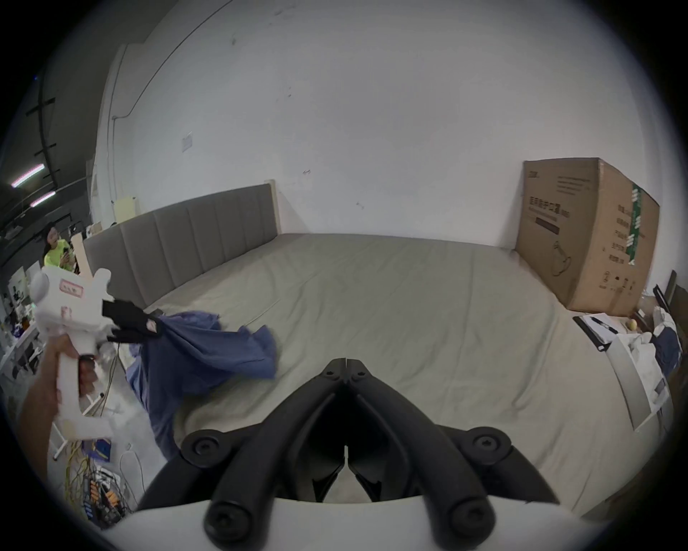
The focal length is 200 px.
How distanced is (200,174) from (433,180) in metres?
1.962

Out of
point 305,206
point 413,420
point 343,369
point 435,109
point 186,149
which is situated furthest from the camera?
point 186,149

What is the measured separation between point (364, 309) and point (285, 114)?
51.58 inches

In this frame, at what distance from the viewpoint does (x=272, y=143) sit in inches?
44.65

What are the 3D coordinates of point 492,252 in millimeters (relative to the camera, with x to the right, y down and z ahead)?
(736, -117, 834)

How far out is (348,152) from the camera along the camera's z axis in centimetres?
102.1

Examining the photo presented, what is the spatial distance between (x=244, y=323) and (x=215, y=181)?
1598 millimetres

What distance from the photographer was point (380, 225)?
1.142 meters

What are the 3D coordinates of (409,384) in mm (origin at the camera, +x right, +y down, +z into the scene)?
(114, 186, 310)

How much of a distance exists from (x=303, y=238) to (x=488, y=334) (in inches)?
40.83

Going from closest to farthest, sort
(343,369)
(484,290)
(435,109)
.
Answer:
(343,369)
(484,290)
(435,109)

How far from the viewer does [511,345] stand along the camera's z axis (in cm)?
33.7

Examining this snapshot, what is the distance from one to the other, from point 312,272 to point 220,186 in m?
1.405

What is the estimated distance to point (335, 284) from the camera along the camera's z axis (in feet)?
2.124

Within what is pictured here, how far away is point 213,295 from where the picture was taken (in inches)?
24.74

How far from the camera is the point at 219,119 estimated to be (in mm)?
1166

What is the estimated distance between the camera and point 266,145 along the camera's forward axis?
115.3 cm

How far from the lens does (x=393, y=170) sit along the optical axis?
0.984 m

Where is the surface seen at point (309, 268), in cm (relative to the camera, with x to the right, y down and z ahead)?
(-13.3, -2.7, 77.2)

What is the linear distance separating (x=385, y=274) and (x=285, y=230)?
3.124 feet

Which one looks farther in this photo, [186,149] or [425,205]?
[186,149]

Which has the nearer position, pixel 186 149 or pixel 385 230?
pixel 385 230

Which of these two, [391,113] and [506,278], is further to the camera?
[391,113]
